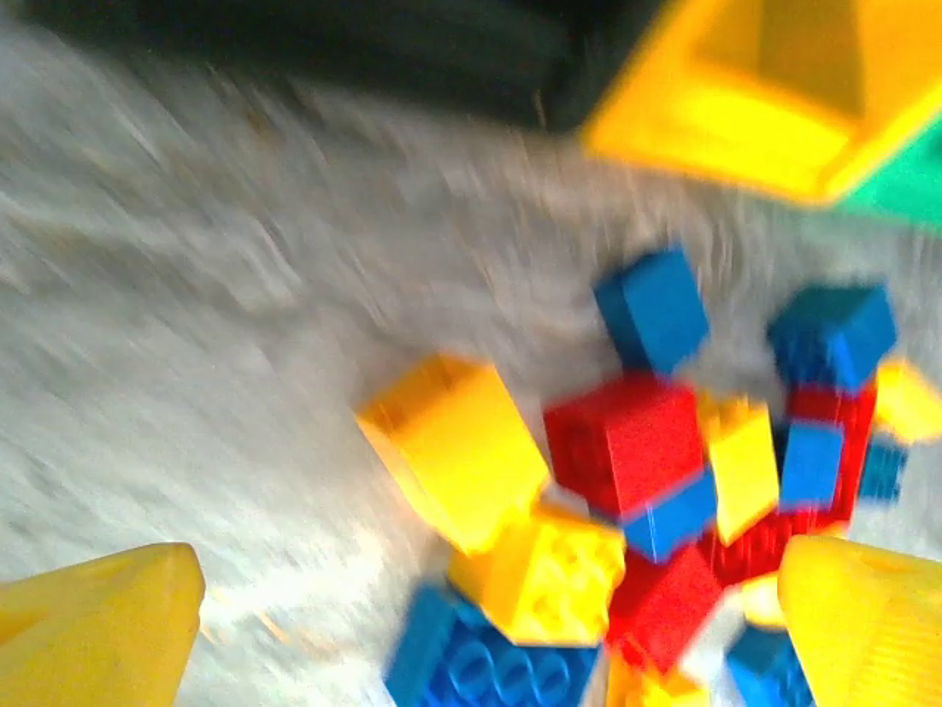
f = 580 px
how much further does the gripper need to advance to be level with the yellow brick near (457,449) 5.1 centimetres
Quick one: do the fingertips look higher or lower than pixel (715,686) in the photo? higher
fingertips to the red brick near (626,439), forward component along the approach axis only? 7.7 centimetres
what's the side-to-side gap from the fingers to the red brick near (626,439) 4.2 centimetres right
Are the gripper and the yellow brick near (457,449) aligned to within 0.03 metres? yes
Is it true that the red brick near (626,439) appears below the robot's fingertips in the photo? no
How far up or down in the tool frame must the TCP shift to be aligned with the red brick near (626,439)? 2.6 centimetres down
